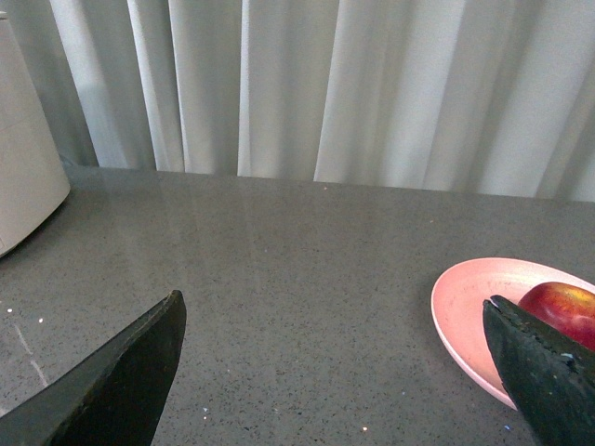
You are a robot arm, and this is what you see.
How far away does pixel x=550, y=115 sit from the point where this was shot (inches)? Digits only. 23.5
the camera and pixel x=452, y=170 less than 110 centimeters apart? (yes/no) yes
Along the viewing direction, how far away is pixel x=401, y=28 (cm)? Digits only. 58.4
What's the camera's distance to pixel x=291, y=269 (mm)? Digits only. 499
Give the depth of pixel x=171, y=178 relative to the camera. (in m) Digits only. 0.757
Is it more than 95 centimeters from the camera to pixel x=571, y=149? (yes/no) no
